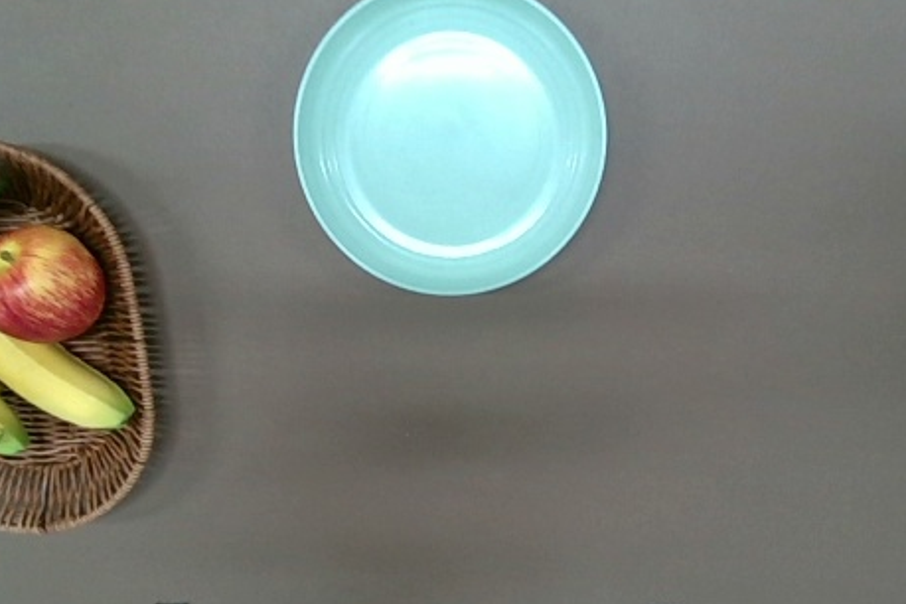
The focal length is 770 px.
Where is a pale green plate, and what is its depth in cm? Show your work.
Pixel: (451, 131)
Opposite edges: (302, 76), (597, 194)
Span in the image = sqrt((597 - 302)**2 + (194 - 76)**2) = 318 px
Actual span ~ 20.0 cm
Depth = focal length * actual span / span in the image = 770 * 20.0 / 318 = 48.4 cm
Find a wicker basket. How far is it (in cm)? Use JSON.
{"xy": [70, 484], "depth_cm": 55.9}
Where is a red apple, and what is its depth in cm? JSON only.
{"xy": [36, 281], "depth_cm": 46.7}
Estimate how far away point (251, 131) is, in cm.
50.8
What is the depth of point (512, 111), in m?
0.495
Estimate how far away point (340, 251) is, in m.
0.527
